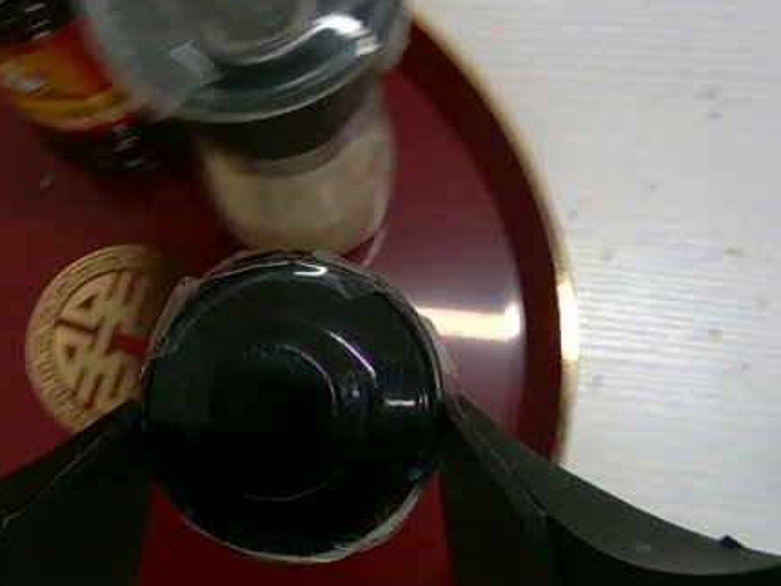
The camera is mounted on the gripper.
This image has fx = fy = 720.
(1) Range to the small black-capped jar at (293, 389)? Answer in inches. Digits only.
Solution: 4.9
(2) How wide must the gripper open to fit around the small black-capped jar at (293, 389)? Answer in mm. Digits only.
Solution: 53
